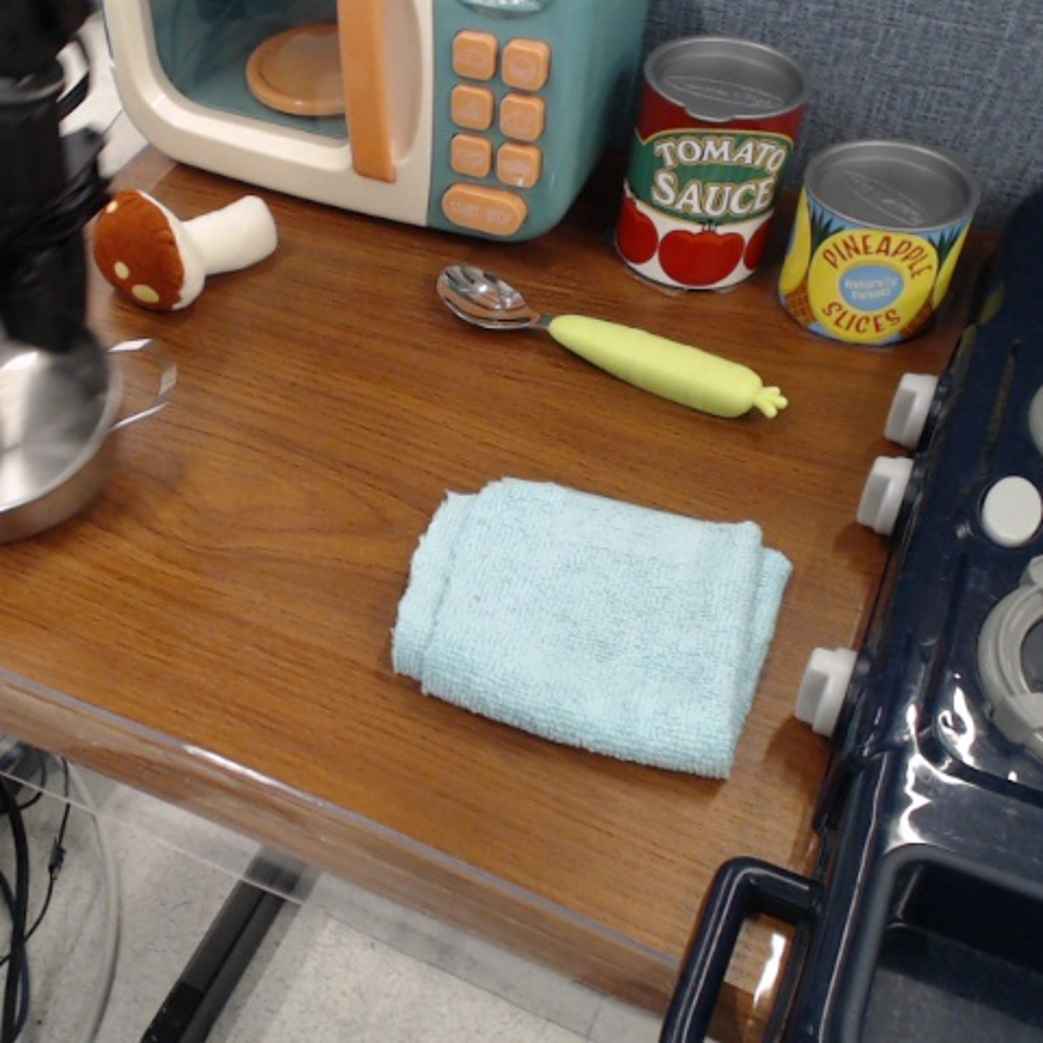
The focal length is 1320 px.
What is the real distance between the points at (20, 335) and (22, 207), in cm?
6.3
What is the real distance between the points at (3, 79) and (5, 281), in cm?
7.0
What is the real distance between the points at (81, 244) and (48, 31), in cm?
8.3
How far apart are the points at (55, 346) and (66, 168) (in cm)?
6.7
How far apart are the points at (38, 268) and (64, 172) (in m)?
0.04
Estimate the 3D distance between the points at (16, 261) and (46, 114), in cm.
5.3
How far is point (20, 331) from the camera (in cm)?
50.6
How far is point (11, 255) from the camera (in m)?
0.47
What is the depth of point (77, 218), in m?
0.49
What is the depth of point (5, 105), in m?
0.43
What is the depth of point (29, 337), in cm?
50.6
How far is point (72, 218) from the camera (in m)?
0.49
